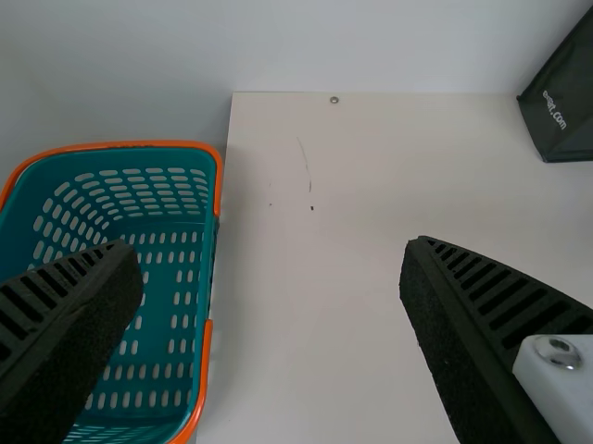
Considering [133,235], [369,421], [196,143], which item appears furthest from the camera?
[133,235]

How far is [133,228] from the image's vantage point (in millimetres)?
675

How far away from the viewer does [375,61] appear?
0.573 metres

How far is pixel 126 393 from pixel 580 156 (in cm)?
76.2

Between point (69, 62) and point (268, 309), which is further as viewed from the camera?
point (69, 62)

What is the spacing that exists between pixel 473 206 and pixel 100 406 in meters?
0.605

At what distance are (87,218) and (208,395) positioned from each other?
1.232 feet

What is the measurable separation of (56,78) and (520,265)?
77.6 cm

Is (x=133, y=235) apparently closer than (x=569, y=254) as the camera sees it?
No

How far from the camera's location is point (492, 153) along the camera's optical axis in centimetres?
56.6

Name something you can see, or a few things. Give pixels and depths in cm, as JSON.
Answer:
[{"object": "teal basket", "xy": [176, 305], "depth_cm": 60.6}]

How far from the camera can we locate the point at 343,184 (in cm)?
54.1

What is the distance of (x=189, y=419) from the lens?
330mm

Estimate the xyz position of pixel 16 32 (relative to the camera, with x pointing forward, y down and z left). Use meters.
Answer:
(0.529, -0.271, 0.414)

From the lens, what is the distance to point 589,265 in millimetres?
480

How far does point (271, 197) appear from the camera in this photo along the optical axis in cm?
53.2

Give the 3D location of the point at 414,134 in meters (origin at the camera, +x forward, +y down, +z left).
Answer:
(0.583, -0.132, -0.191)

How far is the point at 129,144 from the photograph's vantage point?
0.536 m
